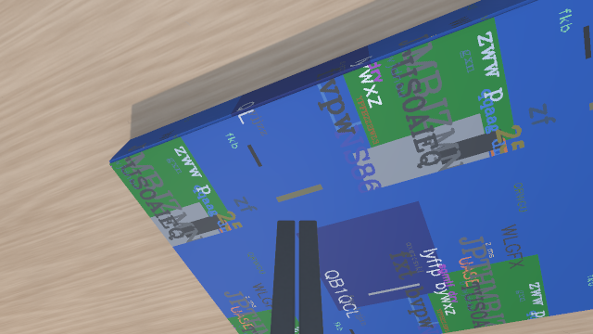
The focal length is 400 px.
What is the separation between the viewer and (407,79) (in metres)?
0.140

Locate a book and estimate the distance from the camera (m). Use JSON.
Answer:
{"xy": [397, 176], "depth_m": 0.162}

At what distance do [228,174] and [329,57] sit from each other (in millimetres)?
65

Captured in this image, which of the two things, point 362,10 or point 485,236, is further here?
point 485,236

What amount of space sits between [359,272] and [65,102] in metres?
0.161

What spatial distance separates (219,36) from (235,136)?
41 millimetres

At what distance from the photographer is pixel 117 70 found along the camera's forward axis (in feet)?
0.569

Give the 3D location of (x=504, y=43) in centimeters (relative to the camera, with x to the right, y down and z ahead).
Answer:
(6.9, -4.1, 13.0)

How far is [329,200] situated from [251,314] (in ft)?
0.298

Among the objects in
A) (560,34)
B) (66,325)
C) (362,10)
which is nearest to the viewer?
(560,34)

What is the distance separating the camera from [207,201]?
0.589 ft

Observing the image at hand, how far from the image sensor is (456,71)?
13.7 centimetres

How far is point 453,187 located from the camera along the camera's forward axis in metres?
0.162

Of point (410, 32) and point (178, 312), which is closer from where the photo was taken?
point (410, 32)

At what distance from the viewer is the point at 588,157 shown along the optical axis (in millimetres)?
148

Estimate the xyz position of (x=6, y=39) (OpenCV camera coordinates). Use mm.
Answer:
(-126, -55, 171)

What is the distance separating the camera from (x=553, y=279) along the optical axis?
7.15 inches

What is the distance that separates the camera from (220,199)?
17.8cm
